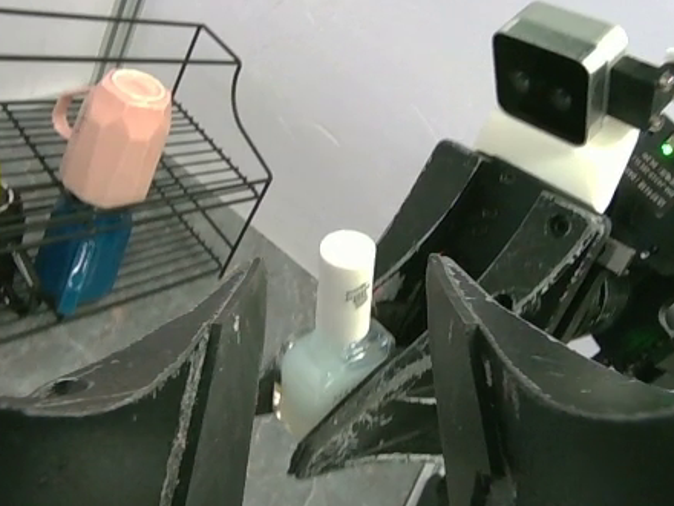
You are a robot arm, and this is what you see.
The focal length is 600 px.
A scan reads the image's pixels row by row starting from the bottom. Which does it reach first, the bottle near <322, 364> or the white cap near <346, 272>? -> the bottle
Counting pixel rows from the top of the image, which of the bottle near <322, 364> or the white cap near <346, 272> has the lower row index? -> the white cap
